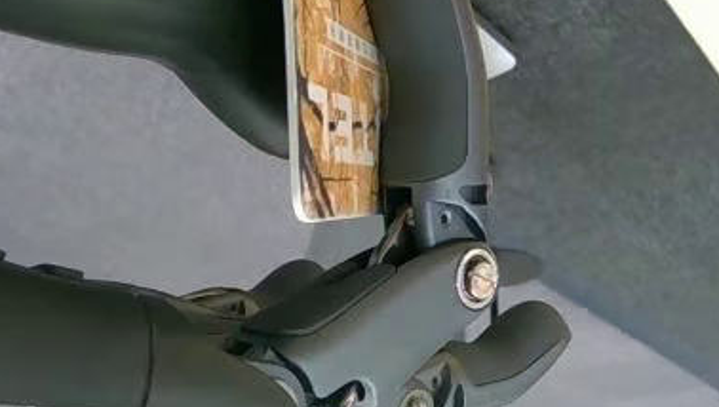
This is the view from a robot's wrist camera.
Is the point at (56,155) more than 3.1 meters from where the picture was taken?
no

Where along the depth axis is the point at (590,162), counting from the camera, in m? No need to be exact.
1.80 meters

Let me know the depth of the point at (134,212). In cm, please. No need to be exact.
228 centimeters

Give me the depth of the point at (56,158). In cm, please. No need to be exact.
205 centimeters

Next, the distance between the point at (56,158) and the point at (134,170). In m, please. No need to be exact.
0.19 meters

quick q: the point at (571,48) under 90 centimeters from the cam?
no

